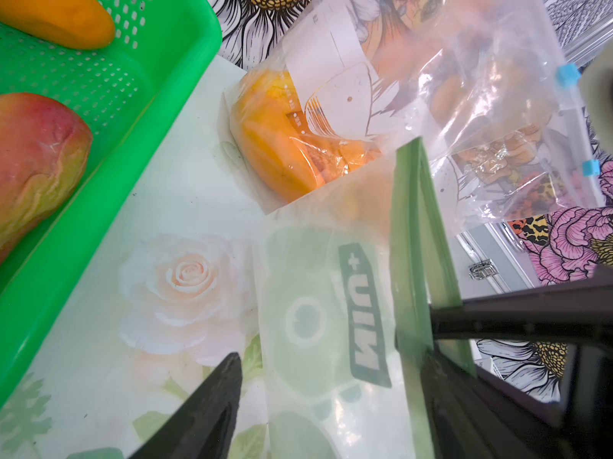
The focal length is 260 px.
In this photo, is the gripper on the right or the left side of the mango seen at (32, 137)?
A. left B. right
B
Tell me: does a rightward step of the gripper take it away from the green basket seen at (127, 85)?
A. Yes B. No
A
The green basket seen at (127, 85) is staying where it is; to get the mango seen at (32, 137) there, must it go farther from the camera or closer to it?
A. farther B. closer
A
